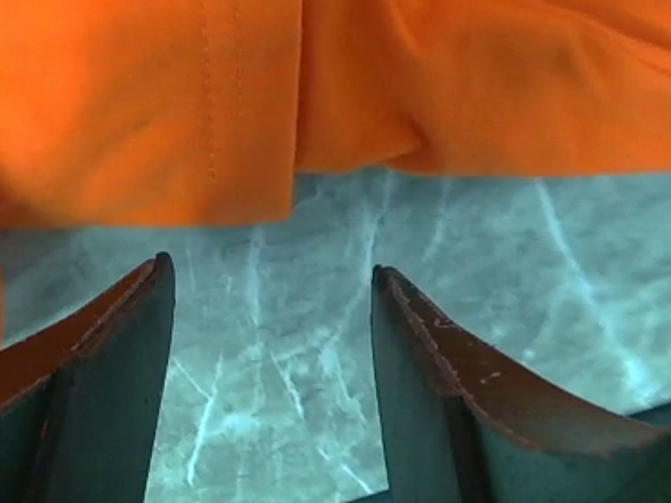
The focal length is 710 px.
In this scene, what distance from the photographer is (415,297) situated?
0.125m

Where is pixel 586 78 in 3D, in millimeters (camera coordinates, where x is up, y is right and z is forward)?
(36, 52, 146)

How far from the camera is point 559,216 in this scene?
18.2 centimetres

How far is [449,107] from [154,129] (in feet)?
0.191

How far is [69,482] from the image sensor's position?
3.38 inches

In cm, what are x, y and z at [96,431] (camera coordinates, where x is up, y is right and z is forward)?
(-2.4, -3.3, 9.7)

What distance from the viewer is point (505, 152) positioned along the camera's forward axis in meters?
0.155

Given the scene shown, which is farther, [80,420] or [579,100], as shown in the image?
[579,100]

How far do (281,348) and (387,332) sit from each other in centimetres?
7.5

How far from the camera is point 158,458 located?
21.2 centimetres

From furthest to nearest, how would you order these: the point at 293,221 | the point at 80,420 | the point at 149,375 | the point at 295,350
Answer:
the point at 295,350
the point at 293,221
the point at 149,375
the point at 80,420

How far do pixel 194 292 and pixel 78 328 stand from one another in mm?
76

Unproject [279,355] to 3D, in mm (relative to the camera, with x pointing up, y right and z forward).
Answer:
(-28, -15, 195)

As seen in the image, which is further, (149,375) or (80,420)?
(149,375)

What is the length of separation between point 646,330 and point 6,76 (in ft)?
0.593

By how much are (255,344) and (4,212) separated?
77mm

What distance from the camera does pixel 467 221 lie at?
17.9cm

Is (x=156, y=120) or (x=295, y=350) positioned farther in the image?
(x=295, y=350)

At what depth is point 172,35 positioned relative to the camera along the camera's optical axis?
118mm

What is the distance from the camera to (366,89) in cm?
13.8

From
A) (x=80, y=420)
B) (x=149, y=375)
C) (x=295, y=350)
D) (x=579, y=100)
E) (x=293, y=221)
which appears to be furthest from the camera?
(x=295, y=350)

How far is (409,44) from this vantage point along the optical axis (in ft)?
0.428

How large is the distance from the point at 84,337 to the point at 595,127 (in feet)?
0.385
